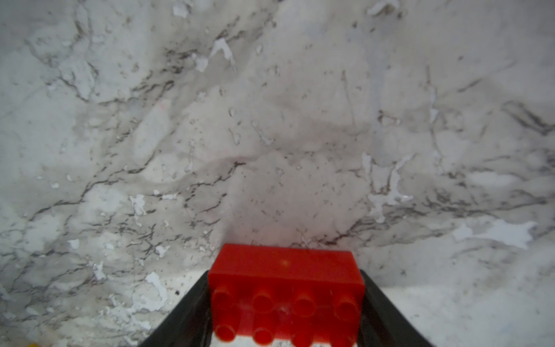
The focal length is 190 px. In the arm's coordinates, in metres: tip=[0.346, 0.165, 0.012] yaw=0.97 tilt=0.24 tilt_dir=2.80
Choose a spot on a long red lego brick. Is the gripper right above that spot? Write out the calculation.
Long red lego brick: at (285, 288)
Spot straight below the gripper: (279, 283)
Offset right in the image ≈ 0.003 m
Offset up in the image ≈ 0.011 m, ignoring height (the point only appears below the landing spot because of the viewpoint)
Image right, in the arm's axes = (cos(yaw), sin(yaw)) = (cos(0.97), sin(0.97)) = (0.565, 0.825)
Image up, in the arm's axes = (-sin(yaw), cos(yaw)) = (-0.825, 0.565)
Move = offset right × image right + offset up × image up = 0.003 × (0.565, 0.825) + 0.011 × (-0.825, 0.565) = (-0.007, 0.009) m
New position = tip + move = (0.346, 0.165) + (-0.007, 0.009) = (0.339, 0.174) m
Length of the move = √((-0.007)² + 0.009²) = 0.011 m
Lined up (within 0.02 m)? 0.011 < 0.02, so yes
